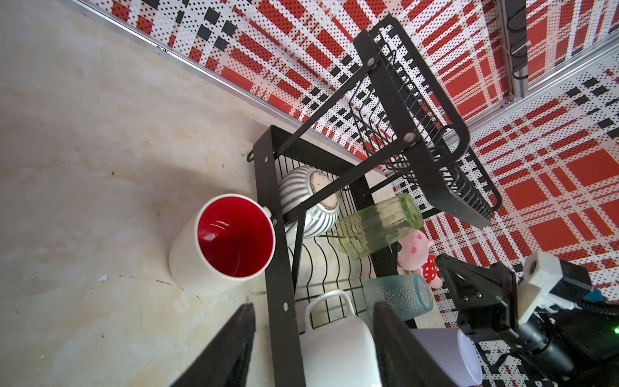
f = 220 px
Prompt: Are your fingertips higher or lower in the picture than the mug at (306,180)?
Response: The fingertips are lower in the picture.

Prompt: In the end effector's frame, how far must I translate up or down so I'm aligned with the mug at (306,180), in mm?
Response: The gripper should go 34mm down.

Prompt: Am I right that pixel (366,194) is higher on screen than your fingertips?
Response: Yes.

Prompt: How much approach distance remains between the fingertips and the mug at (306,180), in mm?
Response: It's 210mm.

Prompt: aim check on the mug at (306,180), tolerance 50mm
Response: yes

